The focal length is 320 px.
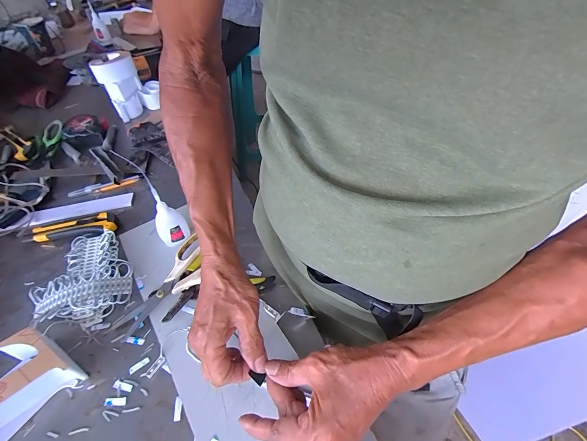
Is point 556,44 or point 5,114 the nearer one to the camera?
point 556,44

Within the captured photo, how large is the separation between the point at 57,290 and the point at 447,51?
522 millimetres

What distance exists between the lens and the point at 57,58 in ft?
3.384

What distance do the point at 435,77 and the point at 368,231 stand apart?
4.62 inches

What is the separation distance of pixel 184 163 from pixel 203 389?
266 mm

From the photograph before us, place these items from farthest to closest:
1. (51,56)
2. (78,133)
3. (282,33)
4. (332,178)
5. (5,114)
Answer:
(51,56), (5,114), (78,133), (332,178), (282,33)

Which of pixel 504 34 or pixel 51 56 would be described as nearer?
pixel 504 34

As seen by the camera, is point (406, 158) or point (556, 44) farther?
point (406, 158)

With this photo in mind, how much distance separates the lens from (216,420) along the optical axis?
13.87 inches

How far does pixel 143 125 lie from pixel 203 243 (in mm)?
531

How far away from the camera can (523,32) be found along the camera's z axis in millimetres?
140

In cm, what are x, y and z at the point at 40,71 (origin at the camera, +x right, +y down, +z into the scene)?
(-75.5, -44.5, 94.4)

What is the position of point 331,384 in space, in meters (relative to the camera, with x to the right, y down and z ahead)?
(0.033, 0.139, 0.268)

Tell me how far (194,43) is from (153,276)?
13.04 inches

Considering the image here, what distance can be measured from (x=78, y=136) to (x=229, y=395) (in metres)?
0.646

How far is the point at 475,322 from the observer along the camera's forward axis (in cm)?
26.8

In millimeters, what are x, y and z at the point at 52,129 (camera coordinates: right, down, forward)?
(-553, -210, 727)

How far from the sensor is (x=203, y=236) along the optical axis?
0.336 m

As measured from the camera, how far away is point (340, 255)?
0.892 ft

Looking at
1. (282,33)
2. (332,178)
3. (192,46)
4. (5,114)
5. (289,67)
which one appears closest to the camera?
(282,33)

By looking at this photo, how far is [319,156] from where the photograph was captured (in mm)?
252

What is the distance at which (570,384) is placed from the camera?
78.3cm

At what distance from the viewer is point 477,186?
22.7cm
